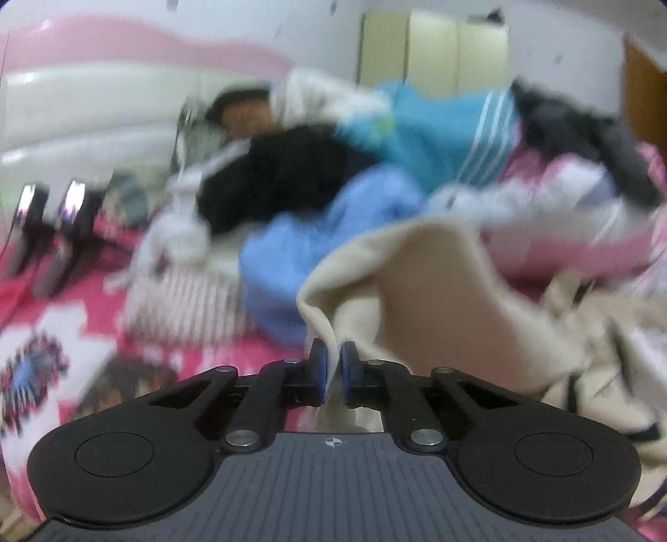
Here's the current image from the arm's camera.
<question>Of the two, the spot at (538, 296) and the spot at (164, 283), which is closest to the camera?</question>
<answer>the spot at (164, 283)</answer>
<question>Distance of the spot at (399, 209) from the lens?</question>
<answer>29.3 centimeters</answer>
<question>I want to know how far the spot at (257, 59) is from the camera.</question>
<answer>97.6 centimeters</answer>
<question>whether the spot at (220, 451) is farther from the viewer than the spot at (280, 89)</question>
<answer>no</answer>
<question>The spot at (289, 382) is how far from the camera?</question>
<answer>9.5 centimeters</answer>
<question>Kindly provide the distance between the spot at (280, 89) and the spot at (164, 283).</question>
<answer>67.1 centimeters</answer>
